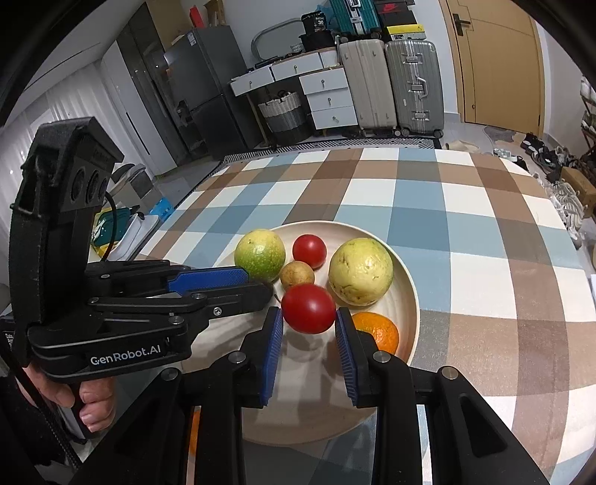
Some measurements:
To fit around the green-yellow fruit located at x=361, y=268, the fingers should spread 4.7 centimetres.
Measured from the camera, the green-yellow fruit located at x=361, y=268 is 14.6 centimetres away.
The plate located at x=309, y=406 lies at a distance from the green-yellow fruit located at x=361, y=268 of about 10.1 centimetres.
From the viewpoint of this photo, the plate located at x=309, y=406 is 13.3 centimetres away.
